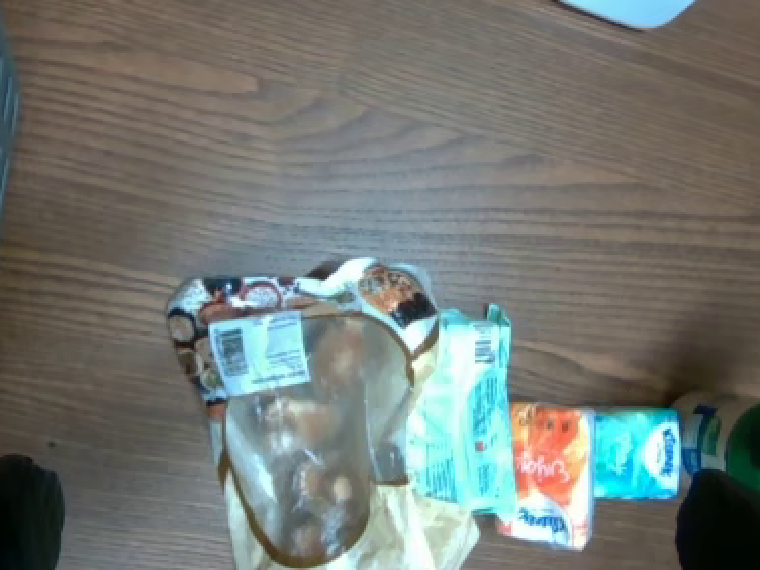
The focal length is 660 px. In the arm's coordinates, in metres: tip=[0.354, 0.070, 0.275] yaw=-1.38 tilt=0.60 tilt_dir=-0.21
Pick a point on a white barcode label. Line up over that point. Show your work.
White barcode label: at (261, 356)
Going straight down, the gripper lands at: (233, 373)
Offset right in the image: about 0.013 m
Offset up in the image: about 0.009 m
Image right, in the arm's axes = (cos(yaw), sin(yaw)) = (cos(-1.38), sin(-1.38)) = (0.190, -0.982)
Image up, in the arm's axes = (-sin(yaw), cos(yaw)) = (0.982, 0.190)
Move = offset right * image right + offset up * image up = 0.013 * (0.190, -0.982) + 0.009 * (0.982, 0.190) = (0.011, -0.011) m
Target = tip + move = (0.354, 0.070) + (0.011, -0.011) = (0.365, 0.059) m
Length of the move = sqrt(0.011^2 + (-0.011)^2) = 0.016 m
Lined up already (within 0.02 m)? 0.016 < 0.02, so yes
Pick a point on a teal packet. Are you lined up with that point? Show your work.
Teal packet: at (637, 433)
Going straight down, the gripper lands at: (233, 373)
Offset right in the image: about 0.243 m
Offset up in the image: about -0.040 m
Image right, in the arm's axes = (cos(yaw), sin(yaw)) = (cos(-1.38), sin(-1.38)) = (0.190, -0.982)
Image up, in the arm's axes = (-sin(yaw), cos(yaw)) = (0.982, 0.190)
Move = offset right * image right + offset up * image up = 0.243 * (0.190, -0.982) + (-0.040) * (0.982, 0.190) = (0.007, -0.246) m
Target = tip + move = (0.354, 0.070) + (0.007, -0.246) = (0.361, -0.176) m
Length of the move = sqrt(0.007^2 + (-0.246)^2) = 0.246 m
Lined up (within 0.02 m)? 0.246 >= 0.02, so no
